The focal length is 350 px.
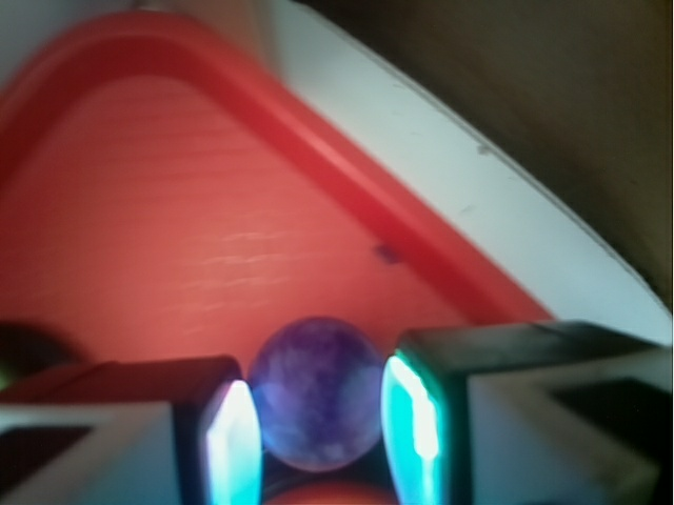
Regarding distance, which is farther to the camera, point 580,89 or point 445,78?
point 445,78

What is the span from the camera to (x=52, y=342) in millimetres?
124

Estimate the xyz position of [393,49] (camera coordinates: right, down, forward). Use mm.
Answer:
(31, -89, 144)

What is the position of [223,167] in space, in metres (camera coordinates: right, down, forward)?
(-0.037, -0.034, 0.132)

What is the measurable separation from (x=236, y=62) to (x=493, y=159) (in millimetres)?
107

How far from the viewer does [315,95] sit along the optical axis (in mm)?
139

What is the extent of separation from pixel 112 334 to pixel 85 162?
0.07 meters

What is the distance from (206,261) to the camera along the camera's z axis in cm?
12.9

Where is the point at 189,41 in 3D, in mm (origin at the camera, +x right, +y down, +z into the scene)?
(-49, -80, 124)

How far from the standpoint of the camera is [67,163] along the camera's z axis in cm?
13.2

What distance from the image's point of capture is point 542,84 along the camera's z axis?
12.0 cm

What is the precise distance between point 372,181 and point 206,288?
7.1 cm

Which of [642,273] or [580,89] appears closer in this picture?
[580,89]

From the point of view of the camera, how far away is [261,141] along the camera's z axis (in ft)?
0.44

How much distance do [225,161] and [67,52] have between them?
7.6 centimetres

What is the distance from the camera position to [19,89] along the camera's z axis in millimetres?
120

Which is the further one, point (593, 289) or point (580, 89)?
point (593, 289)

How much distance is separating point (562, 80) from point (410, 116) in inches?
2.18

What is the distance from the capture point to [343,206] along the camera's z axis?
0.13m

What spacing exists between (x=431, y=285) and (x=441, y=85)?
85 millimetres

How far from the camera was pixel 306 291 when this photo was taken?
0.424ft
